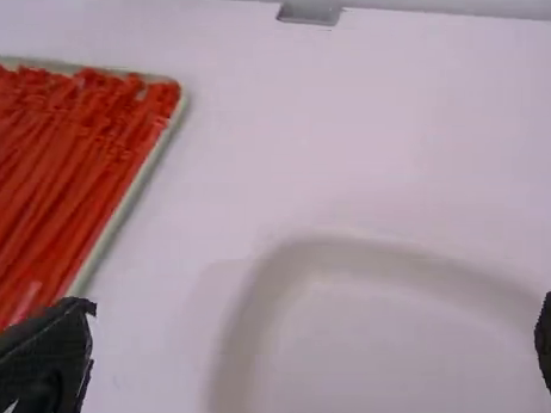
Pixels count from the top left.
Looking at the image, how far left or right of the fingertips is the bowl @ x=372, y=337 (inches)? Format: JSON Count right as positive. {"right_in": 1.3}
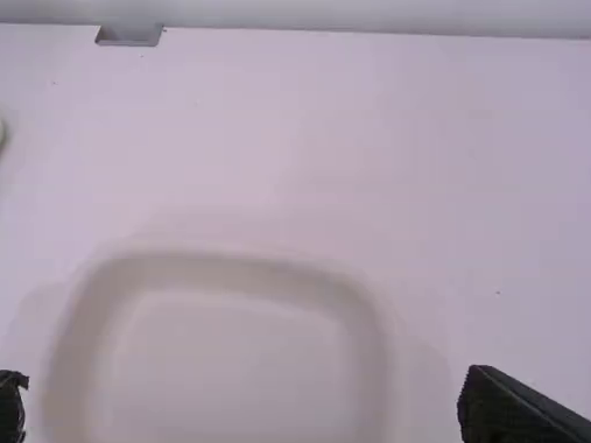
Looking at the image, how far left or right of the fingertips is the grey bracket (inches)? Format: JSON Use signs: + is right. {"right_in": -4.6}
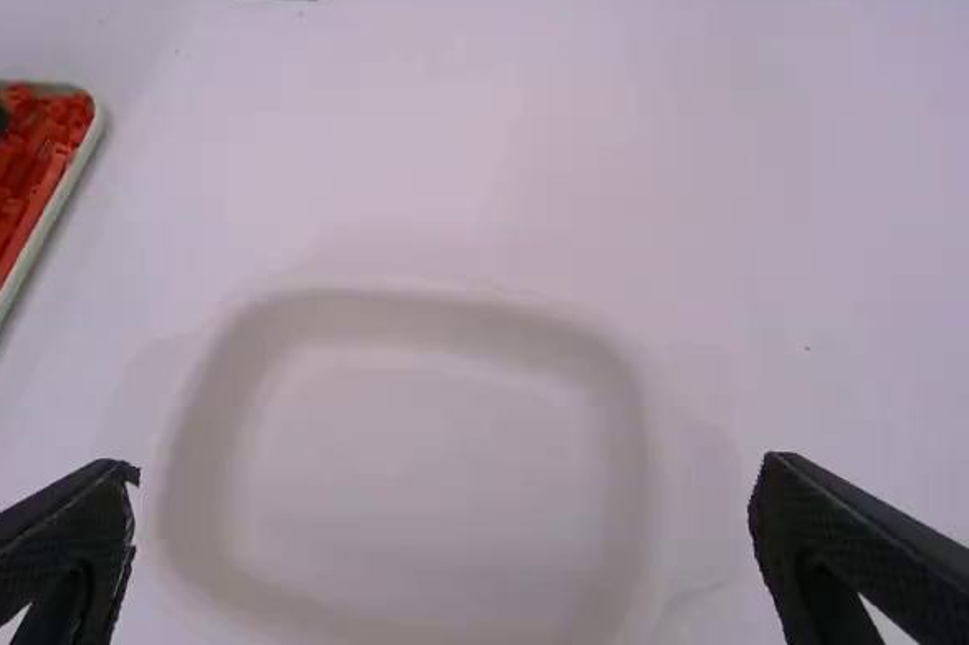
Looking at the image, how far left or right of the fingertips is the smooth white dish @ x=407, y=303 (inches)? Format: JSON Use signs: + is right. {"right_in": -0.7}
